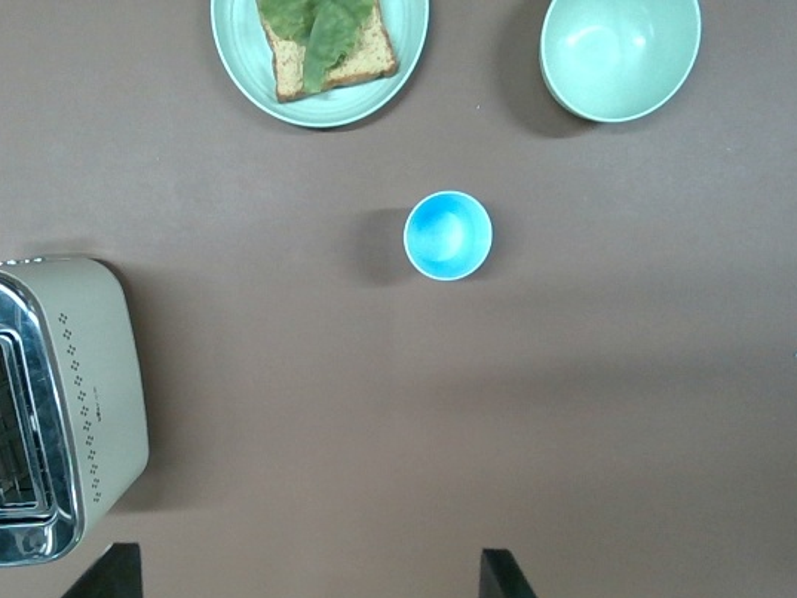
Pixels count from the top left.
Prompt: If this photo were placed immediately to the left of another photo, would the toaster be closer to the join than to this photo's outer edge?
Response: no

Prompt: Pulling the toaster toward the side edge of the photo it's closest to: right or left?
Response: left

